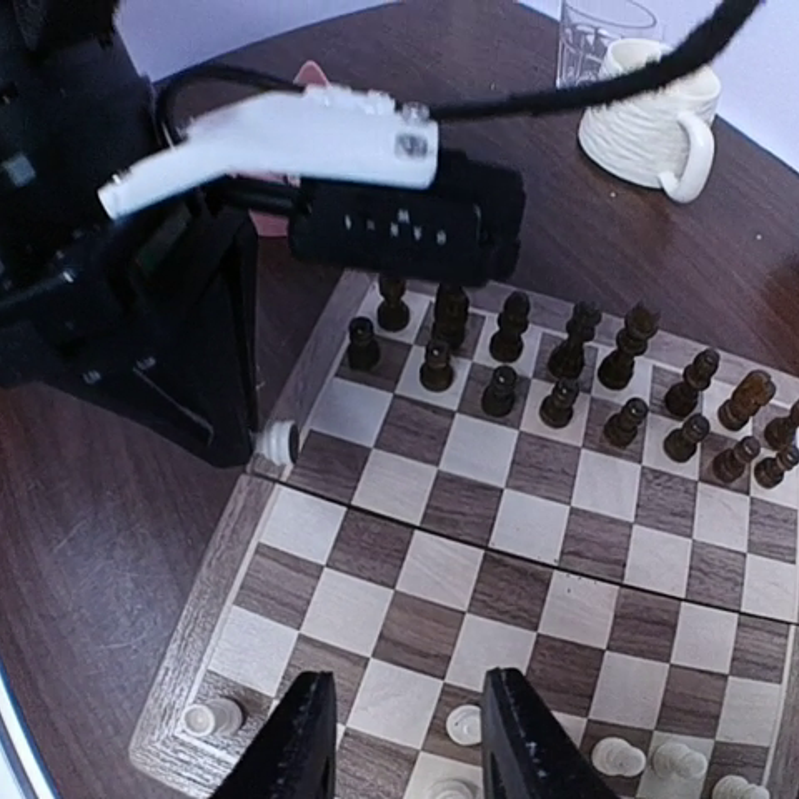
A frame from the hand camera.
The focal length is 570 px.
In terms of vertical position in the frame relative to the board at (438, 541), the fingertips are further down.
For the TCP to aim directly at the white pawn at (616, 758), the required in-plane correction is 0.081 m to the right and 0.111 m down.
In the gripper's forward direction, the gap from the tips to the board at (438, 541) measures 0.125 m.
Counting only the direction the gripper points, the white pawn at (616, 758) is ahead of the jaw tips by 0.043 m.
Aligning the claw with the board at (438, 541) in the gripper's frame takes 0.013 m to the right and 0.062 m down.
